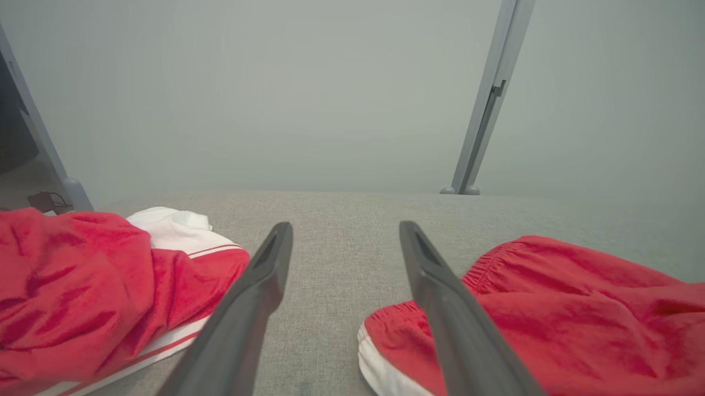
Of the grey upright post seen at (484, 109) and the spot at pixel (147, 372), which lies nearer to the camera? the spot at pixel (147, 372)
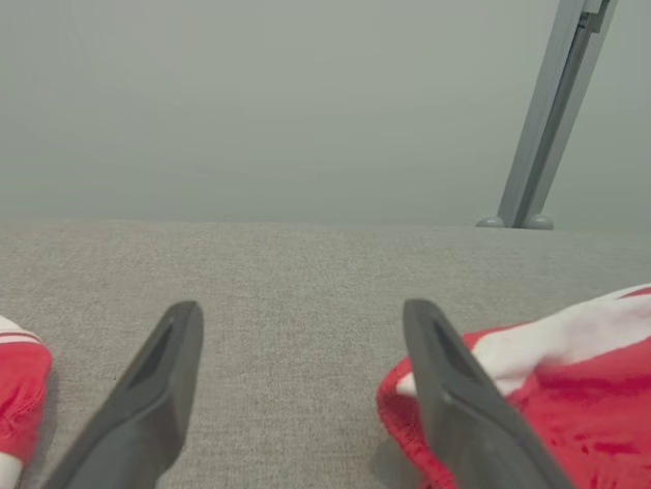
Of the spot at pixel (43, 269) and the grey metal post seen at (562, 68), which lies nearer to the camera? the spot at pixel (43, 269)
